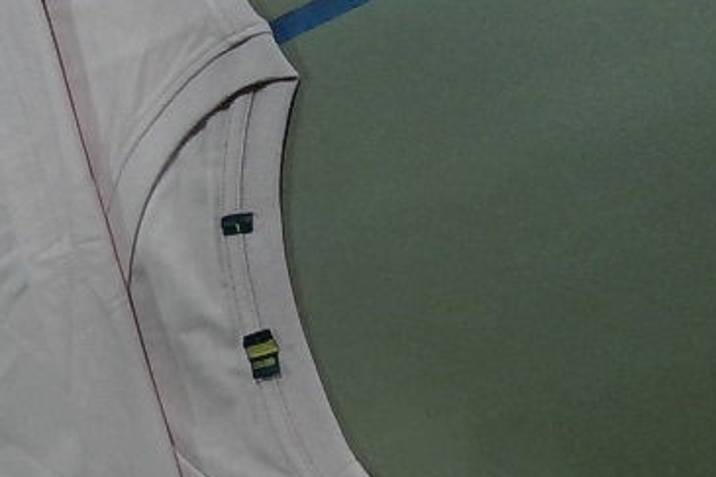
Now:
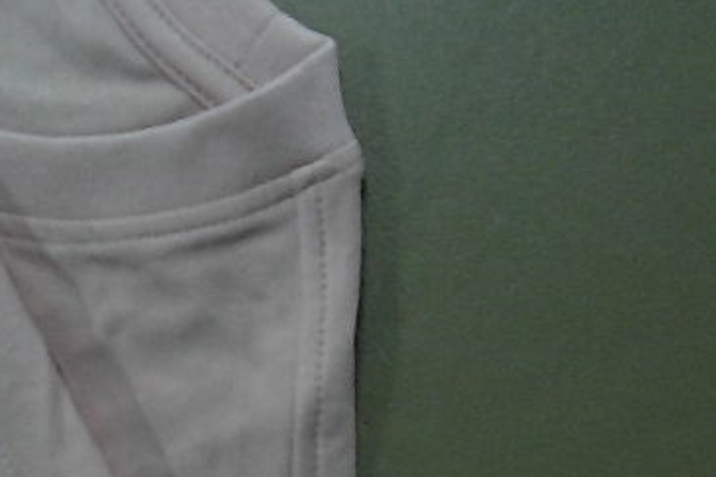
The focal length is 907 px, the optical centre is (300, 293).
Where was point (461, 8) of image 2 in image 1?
out of view
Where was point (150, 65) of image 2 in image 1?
[288, 469]
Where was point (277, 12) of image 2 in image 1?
[353, 460]
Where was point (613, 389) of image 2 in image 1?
out of view
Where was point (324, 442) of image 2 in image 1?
out of view
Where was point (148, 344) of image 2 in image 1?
out of view
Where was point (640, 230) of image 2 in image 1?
out of view
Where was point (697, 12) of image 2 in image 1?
out of view
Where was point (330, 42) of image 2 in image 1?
out of view
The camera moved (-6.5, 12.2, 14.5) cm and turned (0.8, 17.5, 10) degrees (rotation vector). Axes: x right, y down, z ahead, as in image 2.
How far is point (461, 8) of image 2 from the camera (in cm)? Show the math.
Match in image 1: out of view, so can't triangulate
Estimated depth ≈ 17.1 cm
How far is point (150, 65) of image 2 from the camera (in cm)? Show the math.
Match in image 1: (288, 469)
Lens distortion: small
Without the rotation = (288, 469) rotated by (-0.8, -17.5, -10) degrees = (36, 515)
Shift in y = 515 - 65 = 450 px
Pixels from centre = 515 - 293 = 222 px
Depth = (focal length * move down - pixels from centre * move ahead) / shift = (907 * 12.2 - 222 * 14.5) / 450 = (11065.4 - 3219) / 450 = 7846.4 / 450 = 17.4 cm
